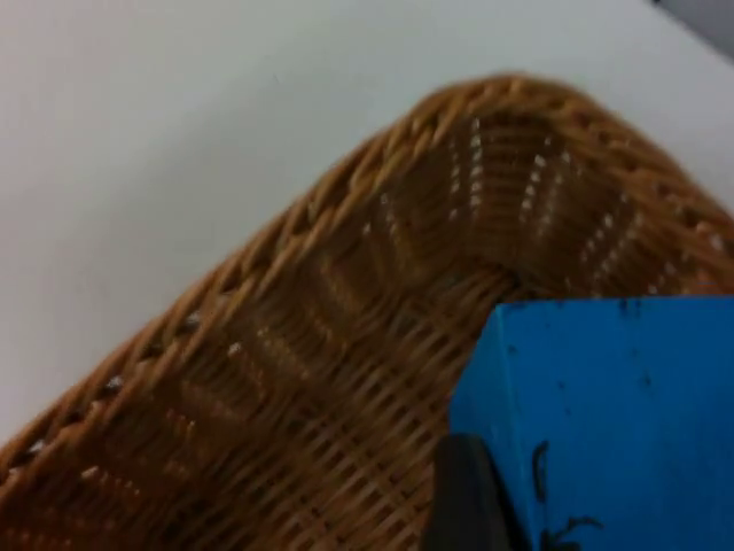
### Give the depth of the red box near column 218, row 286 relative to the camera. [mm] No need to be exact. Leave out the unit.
red box not found

